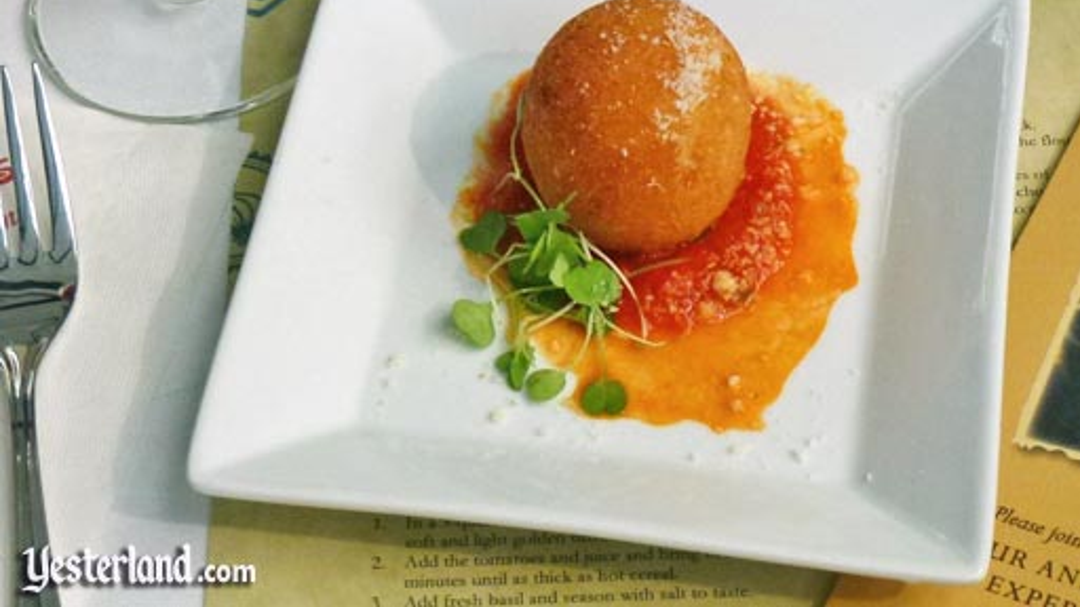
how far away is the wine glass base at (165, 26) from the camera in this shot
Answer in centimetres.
51.8 centimetres
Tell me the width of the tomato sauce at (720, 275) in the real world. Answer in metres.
0.084 metres
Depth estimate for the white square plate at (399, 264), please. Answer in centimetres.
47.0 centimetres
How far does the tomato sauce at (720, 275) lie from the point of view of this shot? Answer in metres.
0.473 metres
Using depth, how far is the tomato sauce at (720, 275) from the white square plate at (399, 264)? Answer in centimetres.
6.7 centimetres
